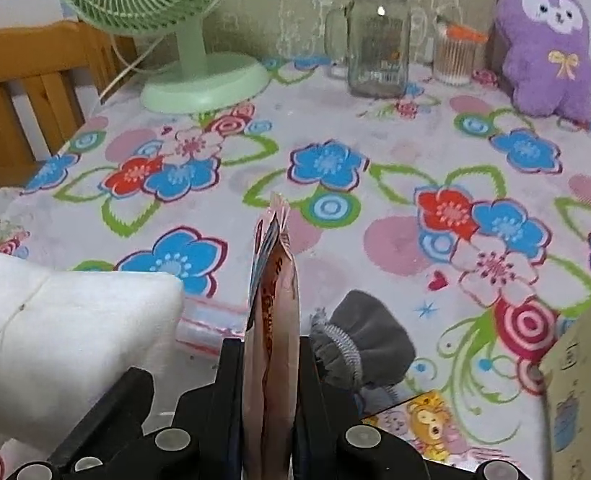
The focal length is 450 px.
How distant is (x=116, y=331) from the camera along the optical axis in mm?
122

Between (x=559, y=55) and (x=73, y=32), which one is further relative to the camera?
(x=73, y=32)

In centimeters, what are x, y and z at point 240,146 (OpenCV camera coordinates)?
(-5.5, -9.6, 44.5)

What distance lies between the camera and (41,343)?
4.54 inches

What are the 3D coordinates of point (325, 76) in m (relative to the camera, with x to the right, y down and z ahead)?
(0.042, -0.218, 0.567)

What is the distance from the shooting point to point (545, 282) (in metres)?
0.291

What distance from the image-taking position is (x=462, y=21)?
21.73 inches

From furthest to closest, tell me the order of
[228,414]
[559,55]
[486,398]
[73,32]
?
[73,32] > [559,55] > [486,398] > [228,414]

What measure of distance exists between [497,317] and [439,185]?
14.7 centimetres

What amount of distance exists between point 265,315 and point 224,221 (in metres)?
0.263

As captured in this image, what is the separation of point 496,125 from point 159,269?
1.286 feet

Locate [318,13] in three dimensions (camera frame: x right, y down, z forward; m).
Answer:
(0.037, -0.324, 0.579)

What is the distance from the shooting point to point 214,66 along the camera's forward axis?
558 mm

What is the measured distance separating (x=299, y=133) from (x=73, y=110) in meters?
0.483

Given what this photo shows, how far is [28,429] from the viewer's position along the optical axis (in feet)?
0.343

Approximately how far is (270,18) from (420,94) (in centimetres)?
24.7

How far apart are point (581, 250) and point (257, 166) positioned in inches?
11.87

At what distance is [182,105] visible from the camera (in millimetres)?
507

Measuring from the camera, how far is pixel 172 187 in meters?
0.398

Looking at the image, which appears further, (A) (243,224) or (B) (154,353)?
(A) (243,224)

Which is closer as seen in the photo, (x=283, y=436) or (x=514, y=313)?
(x=283, y=436)

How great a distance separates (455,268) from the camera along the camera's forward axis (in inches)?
12.08

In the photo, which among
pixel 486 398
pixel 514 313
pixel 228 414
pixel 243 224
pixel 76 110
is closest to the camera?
pixel 228 414
